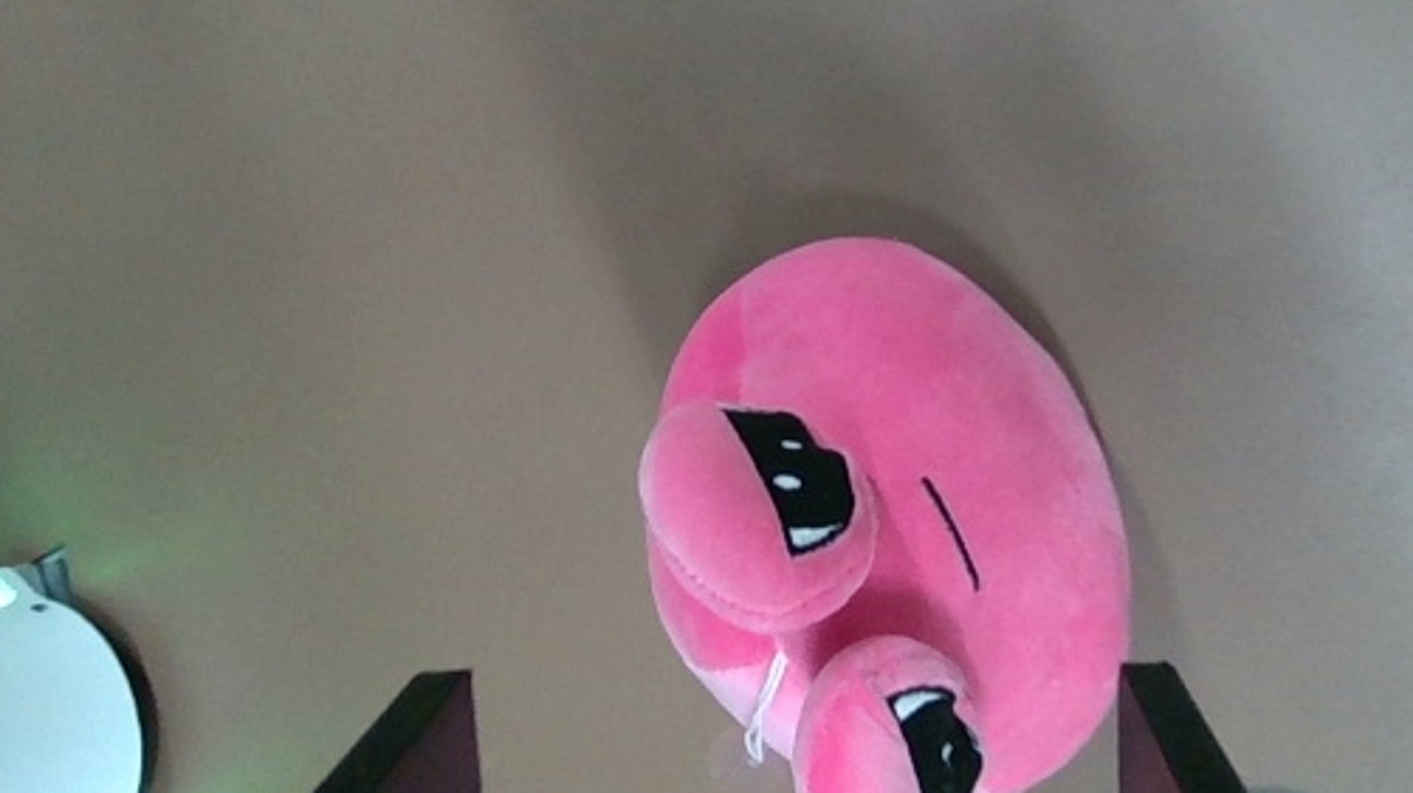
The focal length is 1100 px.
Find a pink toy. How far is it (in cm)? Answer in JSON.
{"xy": [878, 486], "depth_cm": 28.9}
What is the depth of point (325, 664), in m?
0.542
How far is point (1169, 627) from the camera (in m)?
0.400
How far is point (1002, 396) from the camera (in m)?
0.325
